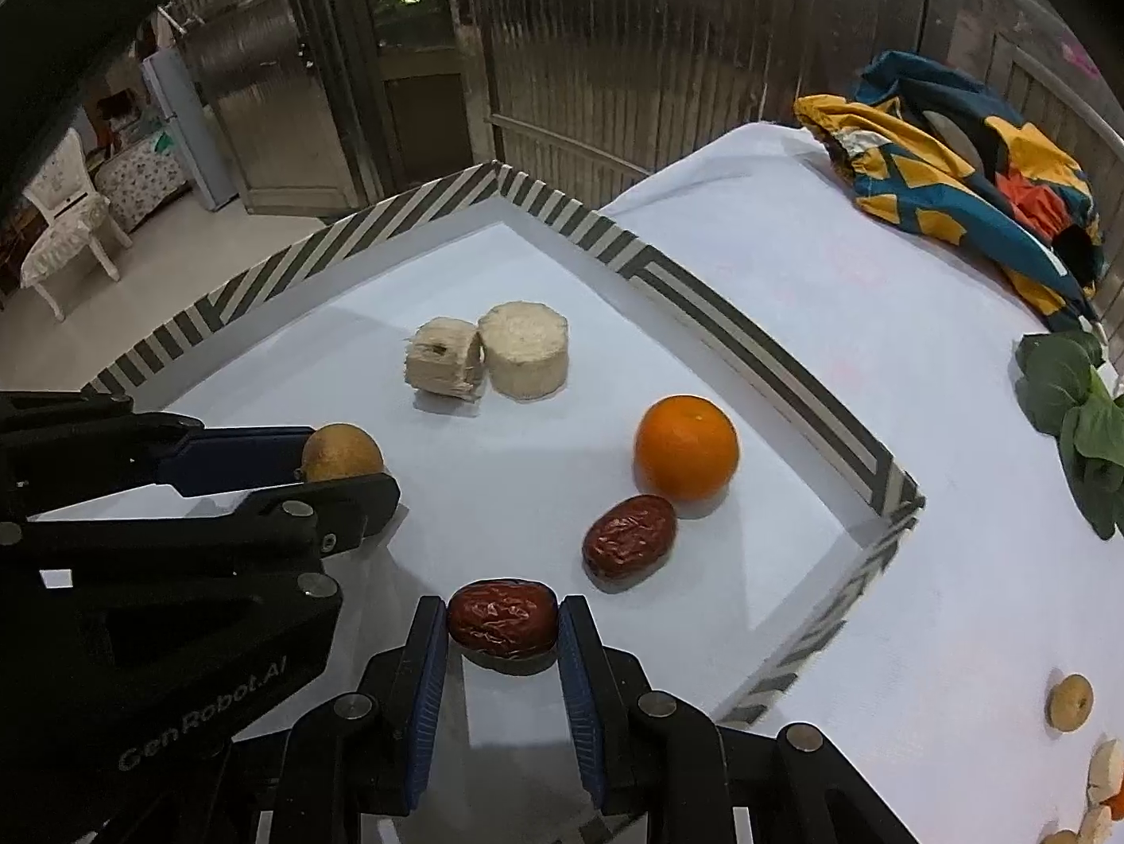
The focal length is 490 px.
(1) Hey, the place where the date located at column 632, row 535 is: how would the orange located at column 685, row 442 have to move to get there, in the camera's left/right, up/down and forward/back?
Solution: left by 16 mm / down by 25 mm / back by 3 mm
(2) Hey, quick question: would the date be too wide for the gripper if the fingers open to 48 mm?
Solution: no
